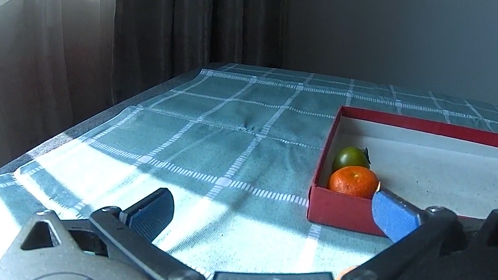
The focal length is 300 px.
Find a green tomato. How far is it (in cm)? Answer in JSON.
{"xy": [350, 155], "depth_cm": 26.4}
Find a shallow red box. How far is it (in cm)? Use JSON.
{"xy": [481, 171], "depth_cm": 29.8}
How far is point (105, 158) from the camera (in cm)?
28.2
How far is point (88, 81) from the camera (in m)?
0.675
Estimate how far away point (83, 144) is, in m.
0.305
